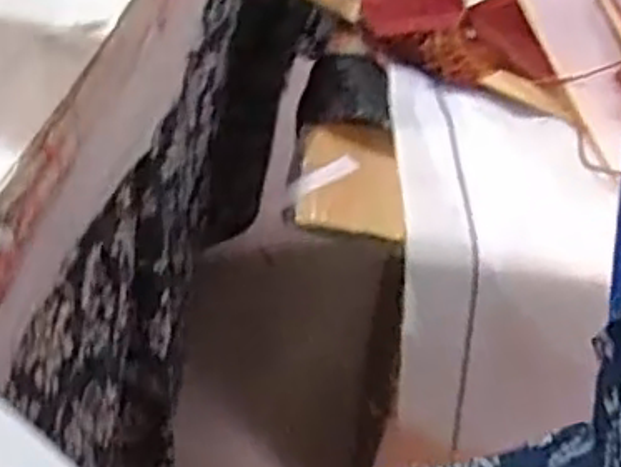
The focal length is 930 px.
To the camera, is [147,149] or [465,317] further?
[465,317]

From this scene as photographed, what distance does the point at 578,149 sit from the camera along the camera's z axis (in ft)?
2.370

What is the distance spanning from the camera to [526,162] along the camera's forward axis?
719 millimetres

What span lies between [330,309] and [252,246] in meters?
0.160

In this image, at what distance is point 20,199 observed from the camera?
0.363m

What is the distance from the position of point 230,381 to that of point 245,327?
7.8 cm

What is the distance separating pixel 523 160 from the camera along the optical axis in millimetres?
723

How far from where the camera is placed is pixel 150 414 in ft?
2.343

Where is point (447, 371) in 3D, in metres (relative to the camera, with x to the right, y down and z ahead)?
(0.095, 0.095, 0.683)

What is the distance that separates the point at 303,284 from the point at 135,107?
91.3 cm

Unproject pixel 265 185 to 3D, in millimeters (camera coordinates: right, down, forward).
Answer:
(-64, -68, 1317)

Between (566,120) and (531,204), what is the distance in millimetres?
106

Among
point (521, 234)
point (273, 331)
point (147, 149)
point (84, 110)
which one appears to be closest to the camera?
point (84, 110)

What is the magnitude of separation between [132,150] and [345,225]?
21.2 cm

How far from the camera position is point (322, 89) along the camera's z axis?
77.8 cm

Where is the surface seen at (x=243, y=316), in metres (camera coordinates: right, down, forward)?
(-0.097, 0.117, 1.355)

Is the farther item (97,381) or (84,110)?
(97,381)

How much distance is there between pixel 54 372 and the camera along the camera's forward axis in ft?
1.479

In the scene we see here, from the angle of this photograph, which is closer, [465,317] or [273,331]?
[465,317]

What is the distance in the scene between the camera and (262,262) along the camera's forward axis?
4.445ft

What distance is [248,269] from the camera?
1343 millimetres

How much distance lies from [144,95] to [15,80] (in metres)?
0.099

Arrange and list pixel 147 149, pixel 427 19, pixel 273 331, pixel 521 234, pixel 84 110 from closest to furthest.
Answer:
pixel 84 110 → pixel 147 149 → pixel 521 234 → pixel 427 19 → pixel 273 331
